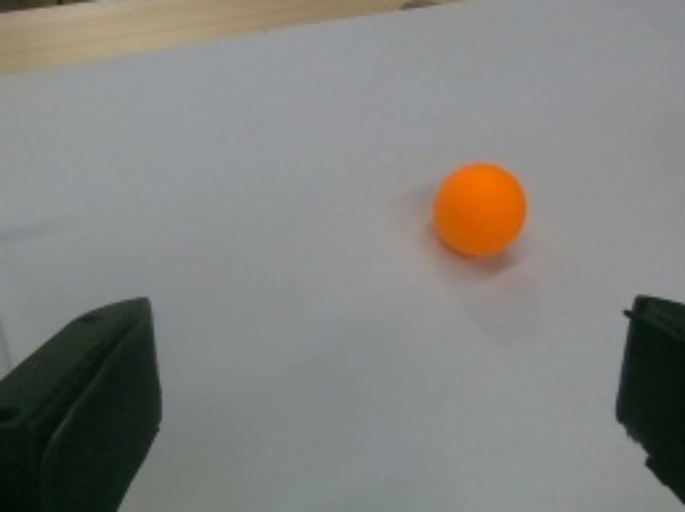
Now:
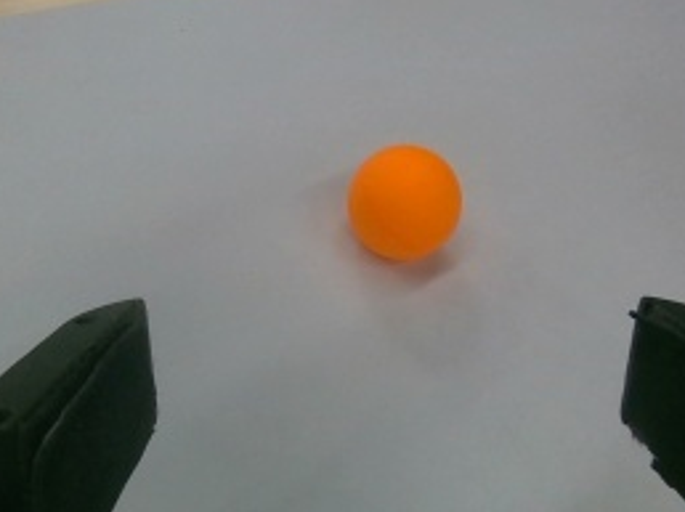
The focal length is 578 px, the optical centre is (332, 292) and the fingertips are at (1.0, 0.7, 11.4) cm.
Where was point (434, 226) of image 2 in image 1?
[503, 229]
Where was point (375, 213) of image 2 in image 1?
[455, 218]
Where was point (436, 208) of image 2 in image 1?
[505, 214]
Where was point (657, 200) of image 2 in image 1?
out of view
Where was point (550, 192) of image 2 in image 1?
[597, 205]
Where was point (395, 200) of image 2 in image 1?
[474, 206]
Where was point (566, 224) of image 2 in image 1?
[609, 232]
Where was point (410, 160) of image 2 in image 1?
[485, 176]
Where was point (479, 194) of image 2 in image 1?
[536, 206]
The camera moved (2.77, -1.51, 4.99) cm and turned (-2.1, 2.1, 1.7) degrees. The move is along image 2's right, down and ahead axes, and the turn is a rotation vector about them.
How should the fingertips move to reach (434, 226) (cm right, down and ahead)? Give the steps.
Match in image 1: (503, 229)
Lens distortion: small
Corrected for the turn = (503, 229) rotated by (2.1, -2.1, -1.7) degrees = (479, 203)
Parallax in x = 479 − 434 = 45 px
Pixels from centre = 479 − 332 = 147 px
Depth = (focal length × move right − pixels from centre × move ahead) / parallax = (578 × 2.77 − 147 × 4.99) / 45 = (1601.06 − 733.53) / 45 = 867.53 / 45 = 19.3 cm
Right of the camera = (x − centre x) × depth / focal length = (434 − 332) × 19.3 / 578 = 3.4 cm
Down from the camera = (y − centre y) × depth / focal length = (226 − 292) × 19.3 / 578 = -2.2 cm
From the fingertips = (right, down, depth) − fingertips = (3.4, -2.2, 19.3) − (1.0, 0.7, 11.4) = (2.4, -2.9, 7.9) cm
If I closed now, would that point be between the fingertips? no
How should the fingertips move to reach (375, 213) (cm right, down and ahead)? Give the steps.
Match in image 1: (455, 218)
Lens distortion: small
Corrected for the turn = (455, 218) rotated by (2.1, -2.1, -1.7) degrees = (431, 194)
Parallax in x = 431 − 375 = 56 px
Pixels from centre = 431 − 332 = 99 px
Depth = (focal length × move right − pixels from centre × move ahead) / parallax = (578 × 2.77 − 99 × 4.99) / 56 = (1601.06 − 494.01) / 56 = 1107.05 / 56 = 19.8 cm
Right of the camera = (x − centre x) × depth / focal length = (375 − 332) × 19.8 / 578 = 1.5 cm
Down from the camera = (y − centre y) × depth / focal length = (213 − 292) × 19.8 / 578 = -2.7 cm
From the fingertips = (right, down, depth) − fingertips = (1.5, -2.7, 19.8) − (1.0, 0.7, 11.4) = (0.5, -3.4, 8.4) cm
If I closed now, would that point be between the fingertips? no
